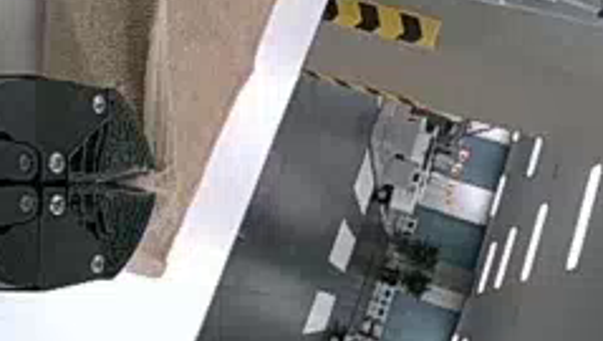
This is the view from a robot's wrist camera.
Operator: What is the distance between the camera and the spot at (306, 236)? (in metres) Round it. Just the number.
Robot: 5.0
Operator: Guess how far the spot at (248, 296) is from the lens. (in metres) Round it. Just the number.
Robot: 3.9
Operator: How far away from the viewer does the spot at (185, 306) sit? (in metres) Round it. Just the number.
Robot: 0.6
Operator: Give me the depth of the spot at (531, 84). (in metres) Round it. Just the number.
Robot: 2.3
